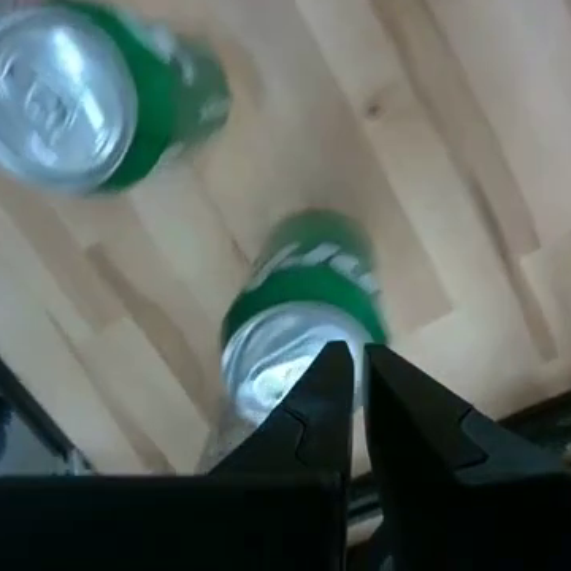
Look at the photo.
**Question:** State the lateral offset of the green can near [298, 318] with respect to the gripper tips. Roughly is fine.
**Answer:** 18 mm to the left.

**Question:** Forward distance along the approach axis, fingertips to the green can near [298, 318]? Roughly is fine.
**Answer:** 67 mm.

